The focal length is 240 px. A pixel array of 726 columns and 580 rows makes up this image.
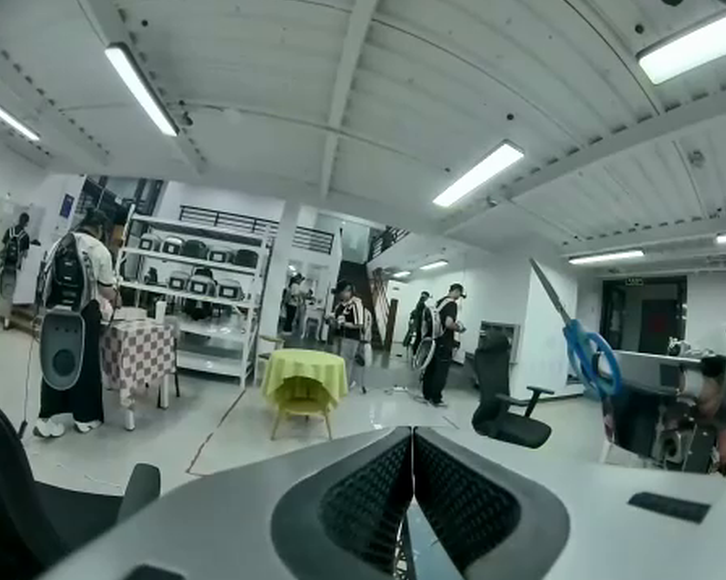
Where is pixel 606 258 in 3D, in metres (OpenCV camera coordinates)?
(3.536, -0.542, 2.494)

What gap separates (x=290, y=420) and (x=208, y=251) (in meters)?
2.349

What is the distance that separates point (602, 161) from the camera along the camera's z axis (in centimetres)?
134.3

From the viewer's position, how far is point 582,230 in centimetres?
277.4

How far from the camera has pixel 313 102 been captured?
2.000 m

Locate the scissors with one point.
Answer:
(593,358)

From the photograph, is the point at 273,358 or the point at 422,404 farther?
the point at 422,404

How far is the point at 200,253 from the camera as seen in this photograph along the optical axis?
298.5 cm

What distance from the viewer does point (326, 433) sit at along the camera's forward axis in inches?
82.26

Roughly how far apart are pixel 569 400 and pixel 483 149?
15.085 ft

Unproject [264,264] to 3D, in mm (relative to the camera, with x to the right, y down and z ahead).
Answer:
(-1444, -372, 3596)

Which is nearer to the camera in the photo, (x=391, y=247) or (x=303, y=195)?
(x=303, y=195)

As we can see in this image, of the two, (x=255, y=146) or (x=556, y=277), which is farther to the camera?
(x=556, y=277)

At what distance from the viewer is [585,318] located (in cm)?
377.5

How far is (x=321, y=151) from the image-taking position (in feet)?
9.075

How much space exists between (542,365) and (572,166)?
3234 millimetres

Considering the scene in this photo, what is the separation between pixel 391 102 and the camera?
1822 mm

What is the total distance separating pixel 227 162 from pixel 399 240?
10.698 ft
